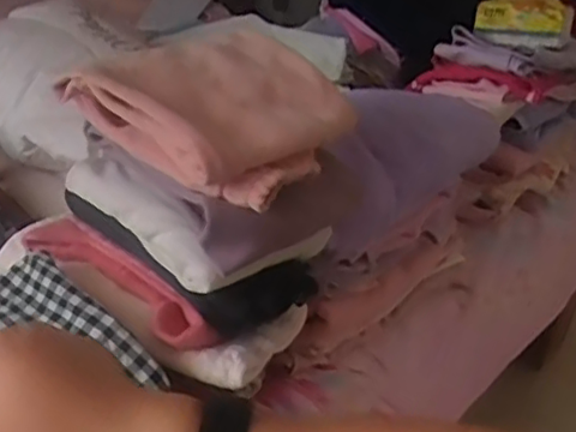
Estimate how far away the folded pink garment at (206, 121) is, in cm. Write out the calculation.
Opposite edges: (71, 73), (268, 208)
Actual span ≈ 20.8 cm
Span in the image = √((268 - 71)² + (208 - 73)²) = 239 px
Focal length ≈ 720 px
Depth = focal length · actual span / span in the image = 720 · 20.8 / 239 = 62.7 cm
